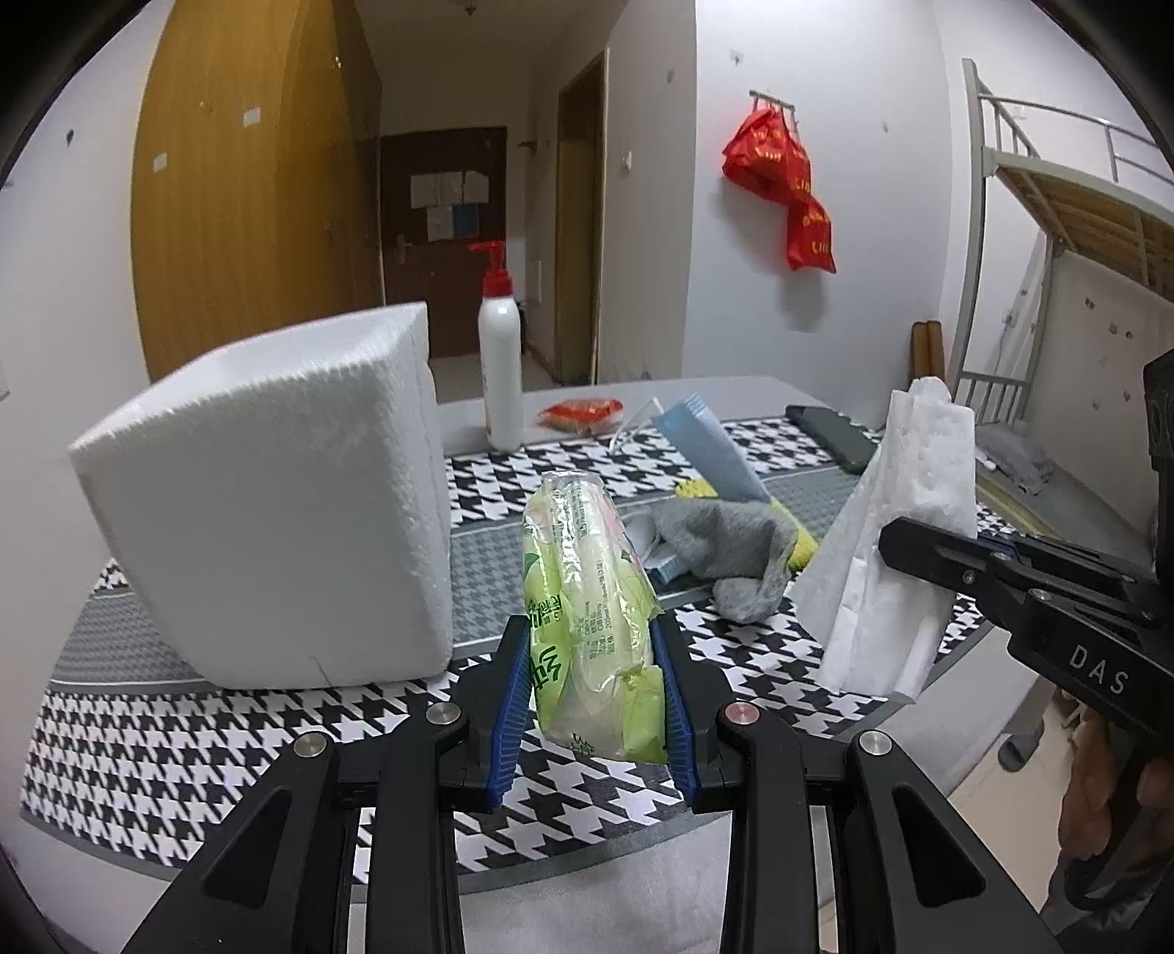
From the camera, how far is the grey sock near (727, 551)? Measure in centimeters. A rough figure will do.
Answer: 26
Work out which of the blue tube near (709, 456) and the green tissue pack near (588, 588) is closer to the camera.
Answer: green tissue pack
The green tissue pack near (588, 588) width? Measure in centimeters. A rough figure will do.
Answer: 3
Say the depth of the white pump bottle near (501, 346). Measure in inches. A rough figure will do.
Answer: 15
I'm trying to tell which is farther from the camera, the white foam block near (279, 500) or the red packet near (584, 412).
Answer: red packet
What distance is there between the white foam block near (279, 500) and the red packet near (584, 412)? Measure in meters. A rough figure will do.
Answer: 0.36
